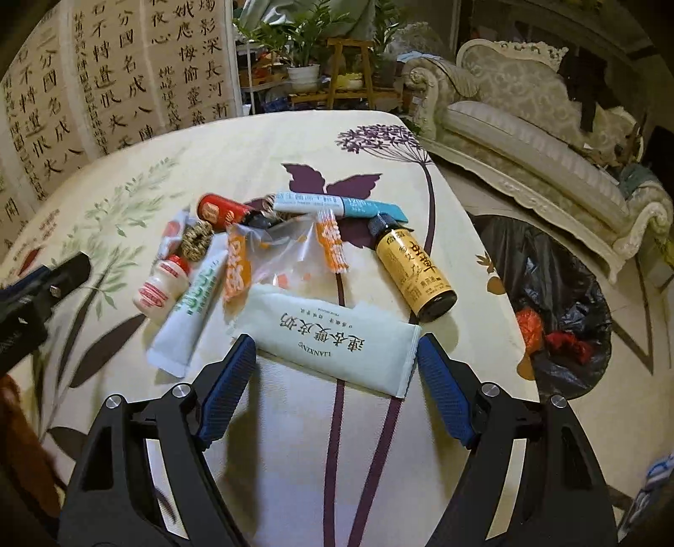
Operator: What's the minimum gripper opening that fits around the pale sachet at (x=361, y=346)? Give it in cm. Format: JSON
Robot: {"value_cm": 3.3}
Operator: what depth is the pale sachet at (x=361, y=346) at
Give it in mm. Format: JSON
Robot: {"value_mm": 117}
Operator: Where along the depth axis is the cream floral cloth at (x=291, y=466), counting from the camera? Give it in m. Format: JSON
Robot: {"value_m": 0.087}
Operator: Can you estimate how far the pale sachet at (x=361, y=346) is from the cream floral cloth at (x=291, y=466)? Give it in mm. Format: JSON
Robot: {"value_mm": 65}
